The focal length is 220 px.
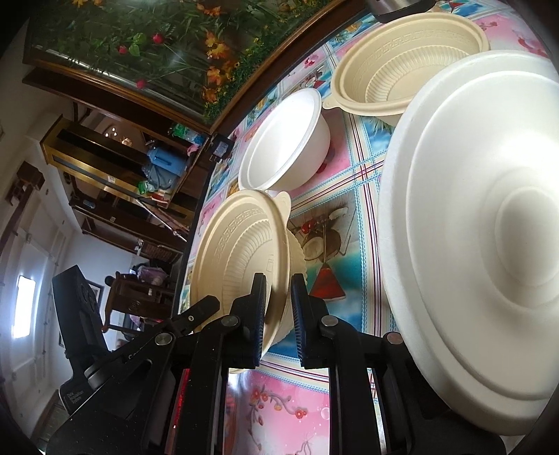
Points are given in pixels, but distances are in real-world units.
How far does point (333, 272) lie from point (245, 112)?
57.3 centimetres

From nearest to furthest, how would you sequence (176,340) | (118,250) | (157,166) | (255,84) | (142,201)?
(176,340), (255,84), (157,166), (142,201), (118,250)

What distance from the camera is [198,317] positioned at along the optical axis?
168 millimetres

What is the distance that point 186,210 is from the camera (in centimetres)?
211.9

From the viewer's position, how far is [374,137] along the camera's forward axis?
0.519 feet

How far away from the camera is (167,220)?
212.9cm

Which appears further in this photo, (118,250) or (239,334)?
(118,250)

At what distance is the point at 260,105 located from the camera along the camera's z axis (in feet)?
1.564

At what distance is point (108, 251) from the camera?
12.266ft

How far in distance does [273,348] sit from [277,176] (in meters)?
0.145

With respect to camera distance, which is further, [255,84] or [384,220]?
[255,84]

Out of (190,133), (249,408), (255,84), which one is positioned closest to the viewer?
(249,408)

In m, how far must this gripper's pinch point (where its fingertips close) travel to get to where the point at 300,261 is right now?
0.022

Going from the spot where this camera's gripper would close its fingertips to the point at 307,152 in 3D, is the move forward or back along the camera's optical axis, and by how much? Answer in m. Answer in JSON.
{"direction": "forward", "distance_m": 0.035}

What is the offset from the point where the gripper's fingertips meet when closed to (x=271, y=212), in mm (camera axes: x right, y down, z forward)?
(-4, -46, 2)

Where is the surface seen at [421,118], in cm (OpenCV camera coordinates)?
(6.7, -5.1, 7.3)

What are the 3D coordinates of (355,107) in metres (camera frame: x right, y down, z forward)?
(0.052, -0.079, 0.118)

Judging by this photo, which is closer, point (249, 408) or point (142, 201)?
point (249, 408)

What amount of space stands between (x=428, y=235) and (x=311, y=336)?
62 mm

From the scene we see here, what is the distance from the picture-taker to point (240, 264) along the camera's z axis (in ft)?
0.728

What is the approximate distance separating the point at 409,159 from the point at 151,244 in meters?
4.148

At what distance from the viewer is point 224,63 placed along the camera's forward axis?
925 mm

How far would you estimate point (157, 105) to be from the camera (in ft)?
3.639

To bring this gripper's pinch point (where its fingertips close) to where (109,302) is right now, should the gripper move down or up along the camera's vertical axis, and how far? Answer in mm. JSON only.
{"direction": "down", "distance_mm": 433}

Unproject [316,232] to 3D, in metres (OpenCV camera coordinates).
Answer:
(0.033, 0.003, 0.178)

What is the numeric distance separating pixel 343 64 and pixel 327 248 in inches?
6.75

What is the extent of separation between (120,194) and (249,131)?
88.49 inches
